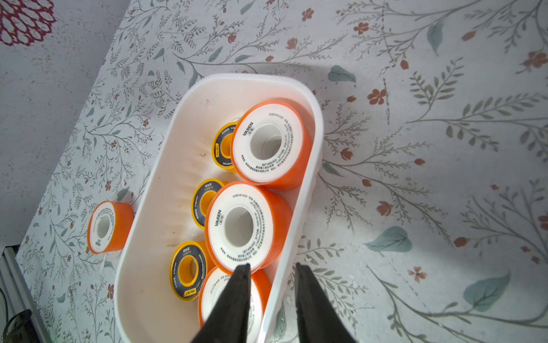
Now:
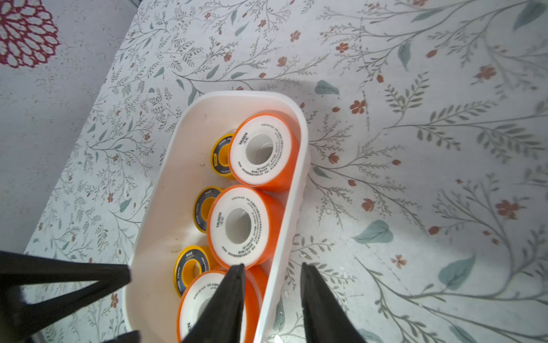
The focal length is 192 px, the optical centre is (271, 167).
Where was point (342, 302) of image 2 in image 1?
[350, 313]
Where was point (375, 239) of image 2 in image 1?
[391, 247]
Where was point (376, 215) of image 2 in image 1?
[393, 221]
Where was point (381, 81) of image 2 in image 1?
[405, 67]
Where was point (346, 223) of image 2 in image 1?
[358, 227]
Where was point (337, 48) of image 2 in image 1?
[356, 29]
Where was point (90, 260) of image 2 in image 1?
[87, 248]
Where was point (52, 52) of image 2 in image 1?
[48, 30]
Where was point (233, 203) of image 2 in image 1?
[234, 201]
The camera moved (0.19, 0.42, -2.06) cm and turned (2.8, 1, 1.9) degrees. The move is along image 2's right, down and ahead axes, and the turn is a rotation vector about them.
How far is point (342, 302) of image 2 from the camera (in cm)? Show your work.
Same point in image 1: (350, 313)
Lens distortion: small, but non-square pixels can throw off triangulation
Estimated depth ≈ 17.7 cm
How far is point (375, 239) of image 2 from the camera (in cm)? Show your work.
Same point in image 1: (391, 247)
Lens distortion: small, but non-square pixels can throw off triangulation
Estimated depth ≈ 17.9 cm
